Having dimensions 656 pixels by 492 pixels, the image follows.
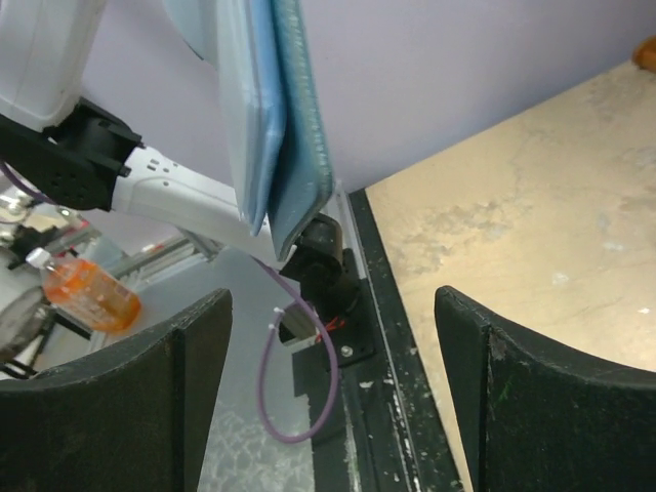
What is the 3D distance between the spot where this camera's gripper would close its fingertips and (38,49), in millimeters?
325

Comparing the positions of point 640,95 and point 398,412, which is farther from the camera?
point 640,95

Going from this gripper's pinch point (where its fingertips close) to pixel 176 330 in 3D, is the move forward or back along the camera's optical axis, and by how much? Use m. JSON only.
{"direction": "back", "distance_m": 0.050}

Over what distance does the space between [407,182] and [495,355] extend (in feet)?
2.07

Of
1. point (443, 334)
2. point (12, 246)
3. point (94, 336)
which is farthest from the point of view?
point (12, 246)

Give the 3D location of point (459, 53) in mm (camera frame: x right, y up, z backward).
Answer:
(198, 313, -632)

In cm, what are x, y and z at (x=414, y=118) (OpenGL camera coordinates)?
(13.9, 23.2, -69.9)

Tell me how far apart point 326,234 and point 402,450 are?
250 millimetres

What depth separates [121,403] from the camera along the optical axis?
2.85 inches

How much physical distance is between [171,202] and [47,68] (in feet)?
0.49

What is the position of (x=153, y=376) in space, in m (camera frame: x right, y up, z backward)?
(-0.039, -0.027, -0.085)

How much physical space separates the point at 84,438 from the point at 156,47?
2.167ft

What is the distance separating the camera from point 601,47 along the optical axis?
63.6 centimetres

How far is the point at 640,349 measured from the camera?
37.3cm

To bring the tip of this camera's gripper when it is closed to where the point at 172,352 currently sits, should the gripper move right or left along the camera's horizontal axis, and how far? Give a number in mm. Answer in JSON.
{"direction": "left", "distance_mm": 37}

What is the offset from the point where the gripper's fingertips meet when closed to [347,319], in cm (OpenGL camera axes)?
(1.9, -7.6, -39.9)

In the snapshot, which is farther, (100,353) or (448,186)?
(448,186)

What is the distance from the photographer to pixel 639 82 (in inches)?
23.64

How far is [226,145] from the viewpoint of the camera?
701 mm

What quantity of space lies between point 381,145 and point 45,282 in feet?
2.12

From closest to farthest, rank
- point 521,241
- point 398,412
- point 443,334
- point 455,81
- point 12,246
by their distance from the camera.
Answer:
point 443,334 → point 398,412 → point 521,241 → point 455,81 → point 12,246

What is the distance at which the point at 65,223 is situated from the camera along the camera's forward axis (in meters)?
1.49

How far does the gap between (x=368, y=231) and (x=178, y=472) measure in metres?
0.58

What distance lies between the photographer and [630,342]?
0.38m

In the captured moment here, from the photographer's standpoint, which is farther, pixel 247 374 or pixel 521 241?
pixel 247 374

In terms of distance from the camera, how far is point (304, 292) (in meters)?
0.50

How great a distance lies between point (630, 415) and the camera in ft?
0.17
